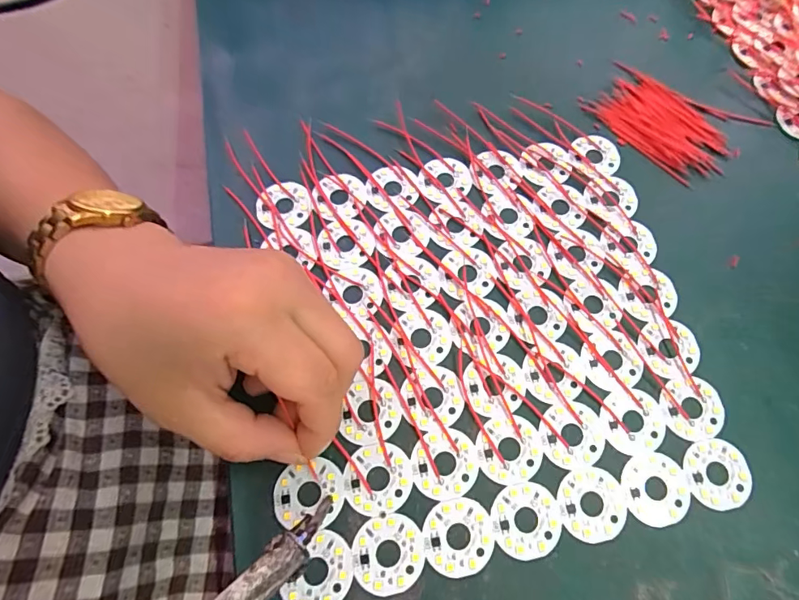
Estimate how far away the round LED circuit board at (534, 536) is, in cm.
20.7
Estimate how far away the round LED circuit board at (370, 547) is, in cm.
20.1
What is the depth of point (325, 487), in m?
0.207
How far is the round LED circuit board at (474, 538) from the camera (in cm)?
20.4
